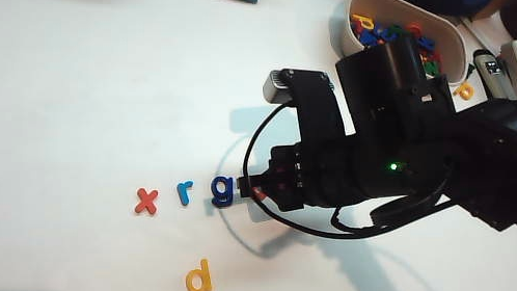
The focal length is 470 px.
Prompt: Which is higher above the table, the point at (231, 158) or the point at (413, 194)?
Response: point at (413, 194)

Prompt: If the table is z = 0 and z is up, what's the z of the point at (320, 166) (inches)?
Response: 5.3

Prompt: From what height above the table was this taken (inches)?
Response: 18.2

